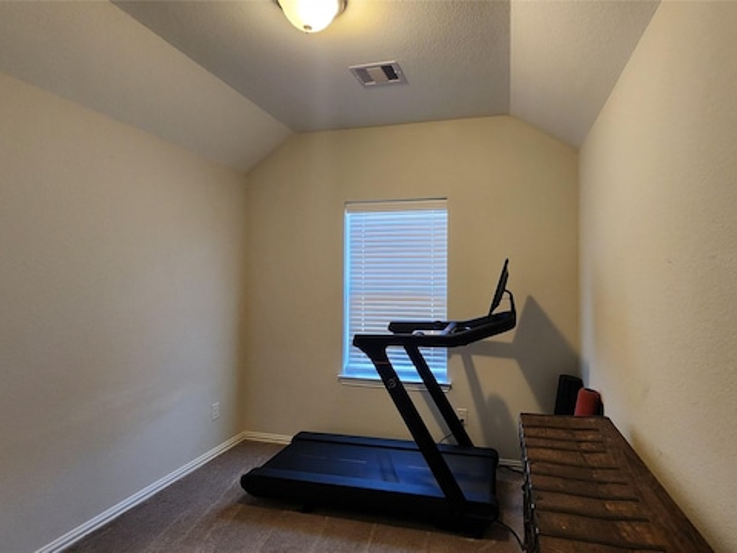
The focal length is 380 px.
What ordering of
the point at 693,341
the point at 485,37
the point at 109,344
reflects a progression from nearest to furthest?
the point at 693,341 → the point at 485,37 → the point at 109,344

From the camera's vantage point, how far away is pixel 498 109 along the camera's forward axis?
2.63 metres

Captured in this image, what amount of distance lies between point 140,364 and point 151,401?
264 millimetres

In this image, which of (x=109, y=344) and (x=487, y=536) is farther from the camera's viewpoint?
(x=109, y=344)

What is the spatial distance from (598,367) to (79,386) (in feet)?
9.11

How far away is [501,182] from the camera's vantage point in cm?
273

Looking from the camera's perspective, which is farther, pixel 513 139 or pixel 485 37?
pixel 513 139

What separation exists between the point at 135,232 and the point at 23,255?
603mm

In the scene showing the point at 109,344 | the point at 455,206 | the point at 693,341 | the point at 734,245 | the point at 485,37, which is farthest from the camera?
the point at 455,206

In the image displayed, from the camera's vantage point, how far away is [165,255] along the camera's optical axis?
268 cm

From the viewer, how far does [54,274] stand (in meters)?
2.05

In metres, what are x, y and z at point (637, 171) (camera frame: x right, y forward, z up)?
(1.04, 1.35, 0.41)

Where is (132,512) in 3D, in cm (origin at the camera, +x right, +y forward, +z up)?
(-135, 234, -137)

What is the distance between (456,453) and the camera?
2477mm

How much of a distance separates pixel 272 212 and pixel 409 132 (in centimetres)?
133

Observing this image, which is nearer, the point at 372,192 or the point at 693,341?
the point at 693,341

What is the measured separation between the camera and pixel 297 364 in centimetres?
320

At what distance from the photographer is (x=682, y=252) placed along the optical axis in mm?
1001

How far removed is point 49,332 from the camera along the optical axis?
6.62 feet

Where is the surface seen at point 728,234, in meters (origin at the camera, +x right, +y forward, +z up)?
(0.82, 0.78, 0.10)

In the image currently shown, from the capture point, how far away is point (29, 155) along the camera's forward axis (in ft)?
6.40

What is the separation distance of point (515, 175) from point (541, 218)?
1.23 feet

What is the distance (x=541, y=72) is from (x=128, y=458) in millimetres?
3233
